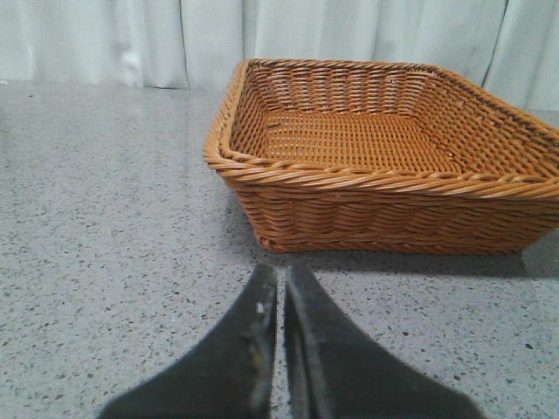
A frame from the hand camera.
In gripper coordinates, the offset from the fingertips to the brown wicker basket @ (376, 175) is 50 millimeters right, 4 millimeters up and 107 millimeters forward.
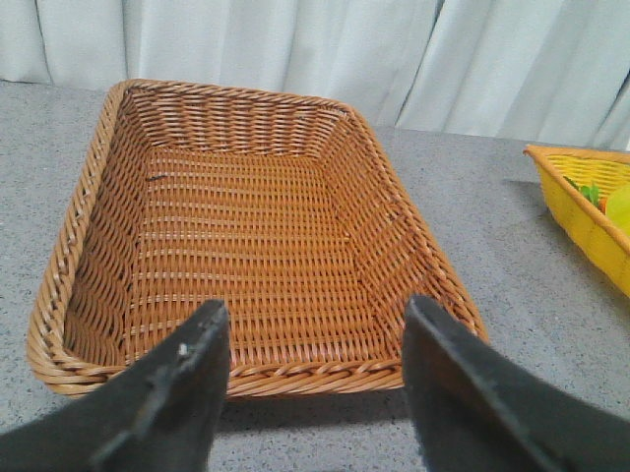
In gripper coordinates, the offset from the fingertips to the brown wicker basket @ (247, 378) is 30 millimeters left, 81 millimeters down and 92 millimeters forward.
